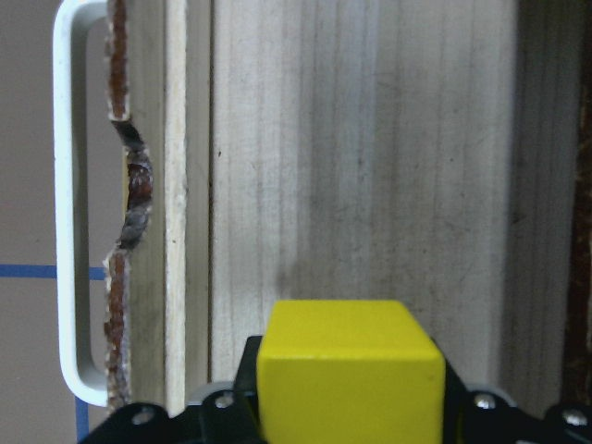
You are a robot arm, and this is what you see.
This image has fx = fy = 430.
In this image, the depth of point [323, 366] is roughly 11.5 cm.
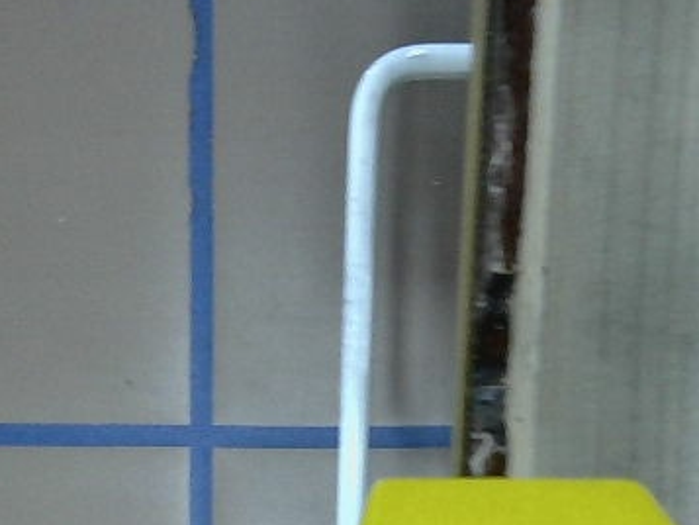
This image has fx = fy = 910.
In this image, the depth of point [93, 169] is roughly 39.7 cm.
